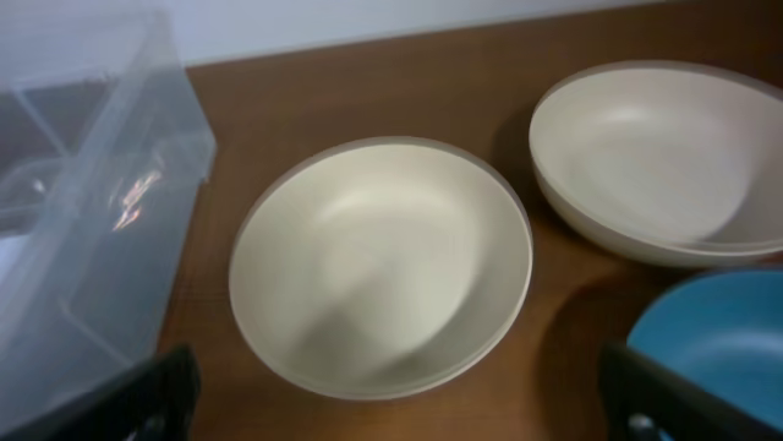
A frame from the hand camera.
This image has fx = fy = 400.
the container at 107,151 in-plane TCP correction	Left 17 cm, then up 1 cm.
